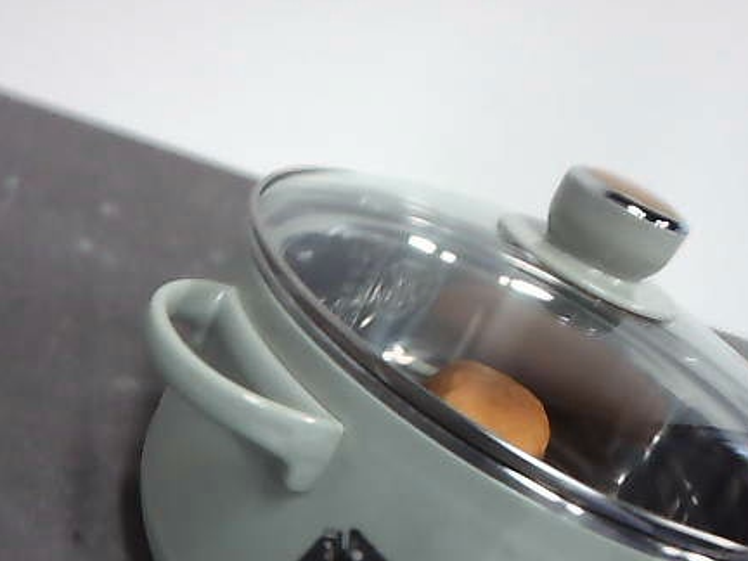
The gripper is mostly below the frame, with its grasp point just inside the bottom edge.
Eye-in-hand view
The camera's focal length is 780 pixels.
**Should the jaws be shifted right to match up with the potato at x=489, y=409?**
Yep

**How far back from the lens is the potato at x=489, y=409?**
31.0cm

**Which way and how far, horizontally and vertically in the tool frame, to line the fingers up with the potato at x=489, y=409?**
5.8cm to the right, 4.1cm down

